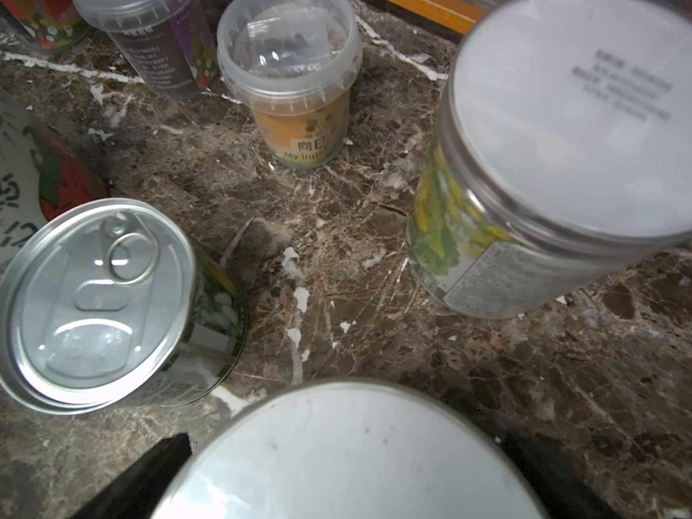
Question: Give me the difference in range between the spot at pixel (662, 483) and the white jar lid at (602, 113), the first being farther. It may not be in the frame, in which case answer not visible.
Answer: Roughly 58 mm farther from the camera.

